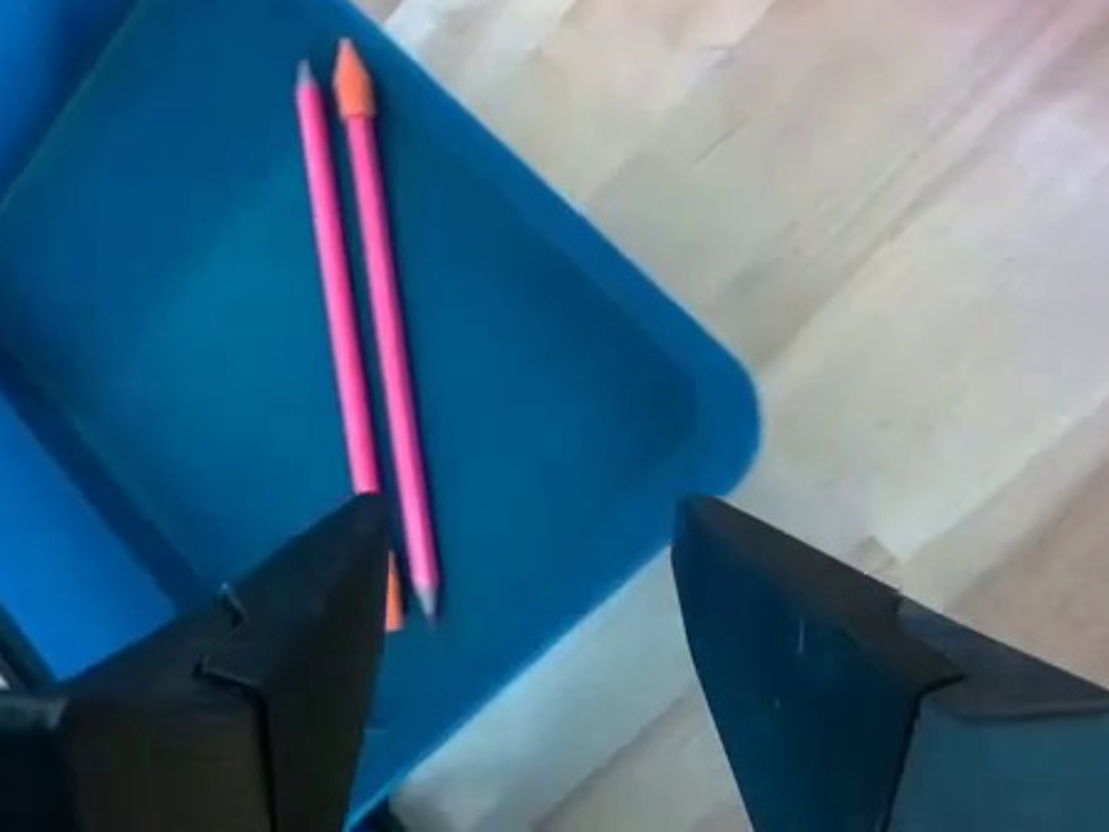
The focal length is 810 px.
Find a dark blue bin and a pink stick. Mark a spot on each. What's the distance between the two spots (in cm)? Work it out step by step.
Dark blue bin: at (35, 263), depth: about 29.7 cm
Pink stick: at (360, 127), depth: about 25.1 cm
Gap in the image plane: about 13.2 cm
Depth gap = 29.7 - 25.1 = 4.6 cm
Straight-line distance = sqrt(gap in the image plane^2 + depth gap^2) = sqrt(13.2^2 + 4.6^2) = 14.0 cm
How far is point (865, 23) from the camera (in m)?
0.216
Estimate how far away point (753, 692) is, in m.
0.084
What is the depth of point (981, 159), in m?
0.209
